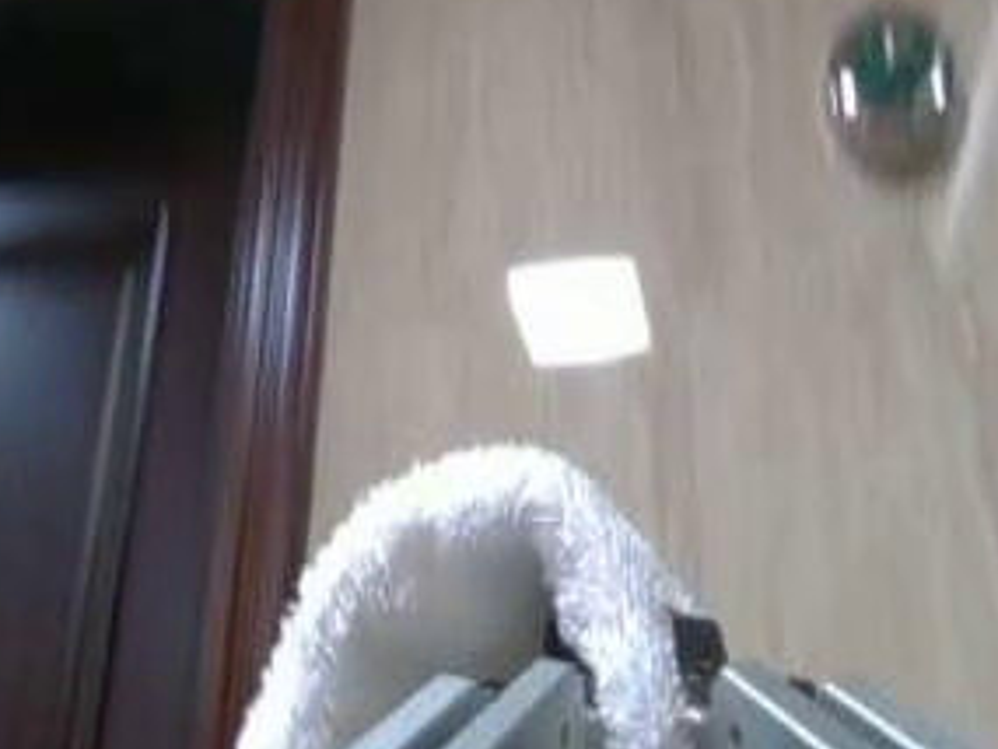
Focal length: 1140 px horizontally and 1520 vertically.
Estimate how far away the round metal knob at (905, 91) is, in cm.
72.9
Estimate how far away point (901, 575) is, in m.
0.649
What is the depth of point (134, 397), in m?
0.866
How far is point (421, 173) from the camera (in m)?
0.802
